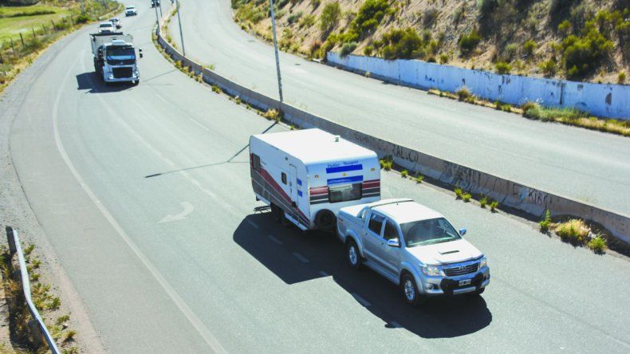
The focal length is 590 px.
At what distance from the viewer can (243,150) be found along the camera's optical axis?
25.6m

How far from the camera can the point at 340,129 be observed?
2578 centimetres

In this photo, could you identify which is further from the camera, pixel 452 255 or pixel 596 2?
pixel 596 2

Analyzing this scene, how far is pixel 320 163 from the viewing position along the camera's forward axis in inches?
604

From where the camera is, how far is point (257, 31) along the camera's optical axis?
67.1m

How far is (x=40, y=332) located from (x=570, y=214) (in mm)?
13254

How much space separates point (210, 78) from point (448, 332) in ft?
106

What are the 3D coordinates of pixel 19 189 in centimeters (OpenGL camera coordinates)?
(-1057, -44, -2122)

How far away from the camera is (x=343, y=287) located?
531 inches

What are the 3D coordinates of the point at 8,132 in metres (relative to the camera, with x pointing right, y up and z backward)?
(-15.17, 2.19, -29.34)

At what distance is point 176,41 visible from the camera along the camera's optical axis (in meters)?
63.3

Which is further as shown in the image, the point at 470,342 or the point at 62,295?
the point at 62,295

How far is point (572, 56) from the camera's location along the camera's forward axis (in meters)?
30.6

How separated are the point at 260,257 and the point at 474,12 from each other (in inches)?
1261

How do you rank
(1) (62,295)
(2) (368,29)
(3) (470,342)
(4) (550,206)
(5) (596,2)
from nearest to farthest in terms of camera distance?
(3) (470,342), (1) (62,295), (4) (550,206), (5) (596,2), (2) (368,29)

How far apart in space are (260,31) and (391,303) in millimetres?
58132

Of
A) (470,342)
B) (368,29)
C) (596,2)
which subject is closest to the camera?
(470,342)

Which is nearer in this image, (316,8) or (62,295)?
(62,295)

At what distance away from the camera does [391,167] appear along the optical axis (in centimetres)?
2247

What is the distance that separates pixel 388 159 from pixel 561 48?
15.7 meters

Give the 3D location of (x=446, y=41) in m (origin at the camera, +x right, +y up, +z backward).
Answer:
(9.03, 9.36, -40.84)

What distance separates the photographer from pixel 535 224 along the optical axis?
1653cm

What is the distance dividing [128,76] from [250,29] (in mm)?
32652
